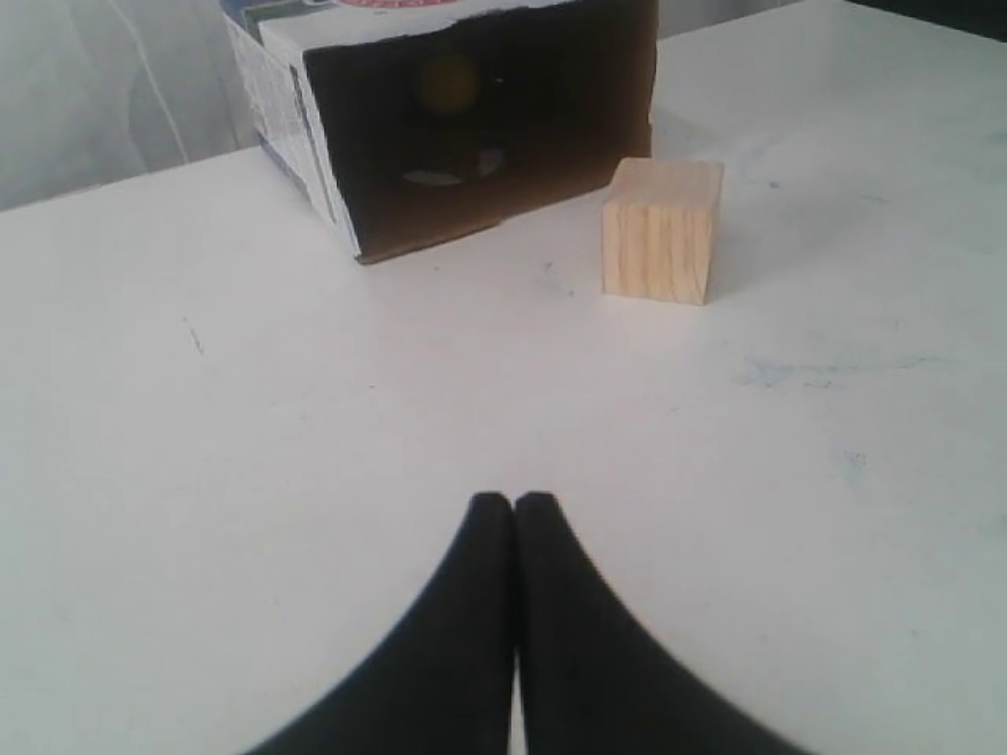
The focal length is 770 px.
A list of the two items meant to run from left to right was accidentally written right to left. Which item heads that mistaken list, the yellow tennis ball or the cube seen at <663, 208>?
the cube
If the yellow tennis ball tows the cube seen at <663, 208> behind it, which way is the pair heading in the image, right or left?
left
